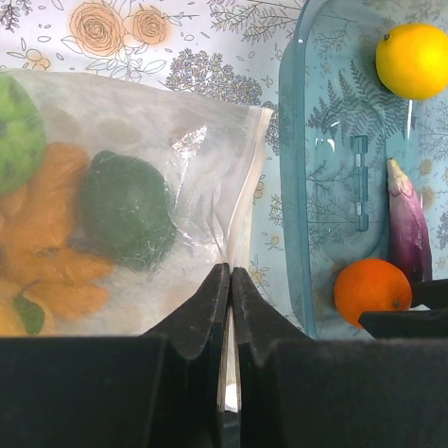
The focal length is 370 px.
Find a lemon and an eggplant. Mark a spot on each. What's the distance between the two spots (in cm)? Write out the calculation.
Lemon: pixel (416, 54), depth ≈ 34.5 cm
Eggplant: pixel (409, 250), depth ≈ 40.8 cm
Gap across the image ≈ 19.0 cm
Depth gap = 40.8 - 34.5 = 6.3 cm
Distance = √(gap across the image² + depth gap²) = √(19.0² + 6.3²) = 20.0 cm
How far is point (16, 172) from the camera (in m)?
0.248
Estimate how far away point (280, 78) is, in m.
0.353
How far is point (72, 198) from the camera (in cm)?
27.7
